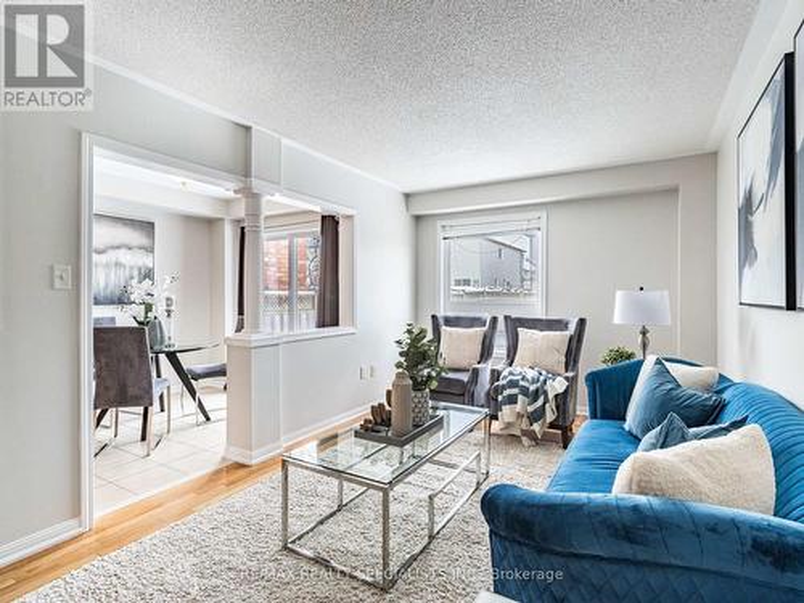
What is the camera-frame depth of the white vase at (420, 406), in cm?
238.7
